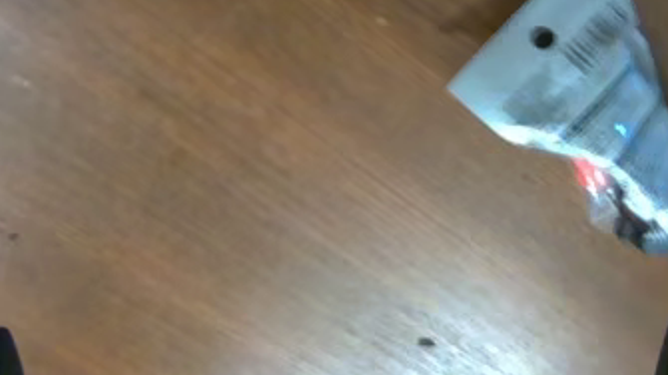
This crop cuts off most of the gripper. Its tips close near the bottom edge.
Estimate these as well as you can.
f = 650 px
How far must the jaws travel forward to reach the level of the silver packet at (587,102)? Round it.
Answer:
~16cm.
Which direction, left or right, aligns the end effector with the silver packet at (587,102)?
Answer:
Right.
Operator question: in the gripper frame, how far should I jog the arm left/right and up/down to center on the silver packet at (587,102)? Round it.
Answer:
9cm to the right and 3cm down.
